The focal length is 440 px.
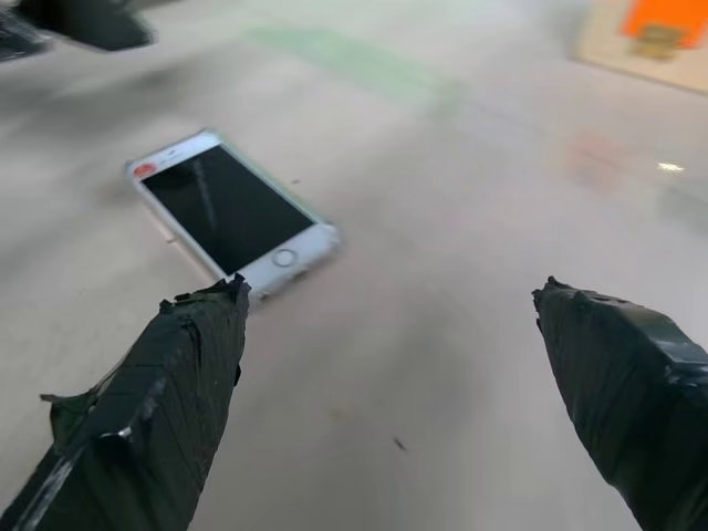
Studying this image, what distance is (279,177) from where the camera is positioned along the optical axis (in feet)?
0.754

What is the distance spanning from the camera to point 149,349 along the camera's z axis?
0.217ft

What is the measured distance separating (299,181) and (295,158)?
0.063 feet

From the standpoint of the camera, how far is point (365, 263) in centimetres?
19.1

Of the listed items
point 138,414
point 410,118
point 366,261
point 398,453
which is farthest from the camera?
point 410,118

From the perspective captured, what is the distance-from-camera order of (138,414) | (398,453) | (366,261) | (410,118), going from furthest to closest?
(410,118) → (366,261) → (398,453) → (138,414)

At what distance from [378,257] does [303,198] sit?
0.054 meters

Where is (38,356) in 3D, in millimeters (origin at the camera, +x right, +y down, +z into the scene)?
(-122, 36, 170)

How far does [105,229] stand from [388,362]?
154 mm

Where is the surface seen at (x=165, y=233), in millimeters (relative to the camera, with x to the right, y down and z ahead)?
(-88, -15, 211)

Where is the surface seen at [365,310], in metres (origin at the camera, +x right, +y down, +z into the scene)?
(0.007, 0.018, 0.176)

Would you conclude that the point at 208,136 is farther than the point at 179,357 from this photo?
Yes

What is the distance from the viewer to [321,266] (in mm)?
192

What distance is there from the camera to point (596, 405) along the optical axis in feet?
0.249

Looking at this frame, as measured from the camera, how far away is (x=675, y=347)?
64 millimetres

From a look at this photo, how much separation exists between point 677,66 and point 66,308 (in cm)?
37.6

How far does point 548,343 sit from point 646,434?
35mm

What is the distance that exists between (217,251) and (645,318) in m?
0.169

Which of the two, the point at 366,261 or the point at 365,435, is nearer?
the point at 365,435

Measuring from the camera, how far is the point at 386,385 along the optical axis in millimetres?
153

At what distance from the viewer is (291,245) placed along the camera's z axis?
19.9 centimetres

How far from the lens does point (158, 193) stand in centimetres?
22.4
